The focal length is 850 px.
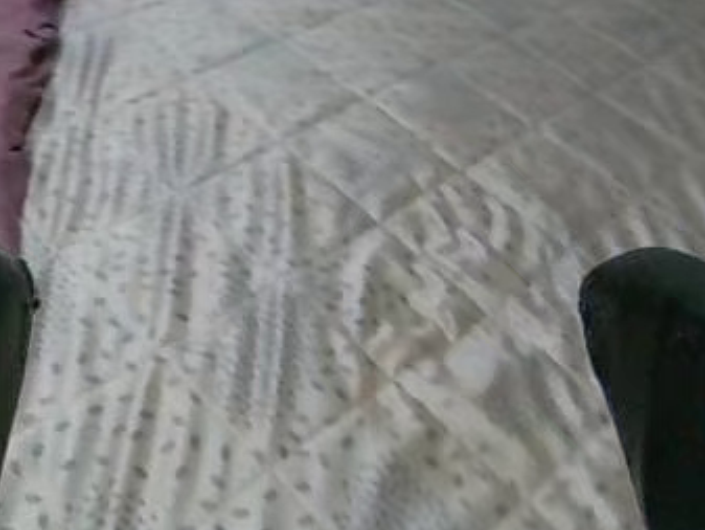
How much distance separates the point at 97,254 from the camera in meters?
0.503

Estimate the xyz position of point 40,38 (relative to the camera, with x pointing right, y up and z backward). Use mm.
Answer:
(-227, 165, -594)

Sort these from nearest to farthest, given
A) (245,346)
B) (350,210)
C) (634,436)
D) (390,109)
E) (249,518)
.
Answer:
1. (634,436)
2. (249,518)
3. (245,346)
4. (350,210)
5. (390,109)

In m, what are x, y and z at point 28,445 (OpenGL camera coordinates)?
(-0.162, -0.090, -0.414)

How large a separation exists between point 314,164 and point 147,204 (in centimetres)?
12.7

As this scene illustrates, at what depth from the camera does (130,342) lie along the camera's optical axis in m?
0.468

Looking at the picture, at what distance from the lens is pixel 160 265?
0.509 m

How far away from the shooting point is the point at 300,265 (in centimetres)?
53.9

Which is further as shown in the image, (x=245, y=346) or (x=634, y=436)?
(x=245, y=346)

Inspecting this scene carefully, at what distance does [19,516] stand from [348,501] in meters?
0.161

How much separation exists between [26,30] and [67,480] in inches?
13.56

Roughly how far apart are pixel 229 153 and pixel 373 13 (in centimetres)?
24.3

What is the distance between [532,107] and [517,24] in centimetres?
12.7

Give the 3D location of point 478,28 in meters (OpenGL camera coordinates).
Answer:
(0.112, 0.213, -0.779)

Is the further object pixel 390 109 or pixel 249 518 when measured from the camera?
pixel 390 109

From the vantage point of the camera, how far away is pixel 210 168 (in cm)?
57.5

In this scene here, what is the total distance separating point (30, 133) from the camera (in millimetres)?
554

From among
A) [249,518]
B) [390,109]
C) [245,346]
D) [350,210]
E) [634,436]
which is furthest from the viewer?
[390,109]

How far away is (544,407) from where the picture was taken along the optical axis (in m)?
0.514

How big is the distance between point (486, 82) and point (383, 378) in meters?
0.327

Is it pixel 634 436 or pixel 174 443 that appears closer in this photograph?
pixel 634 436

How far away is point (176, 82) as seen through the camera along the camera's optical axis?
2.058ft

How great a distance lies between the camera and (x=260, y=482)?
43.5cm
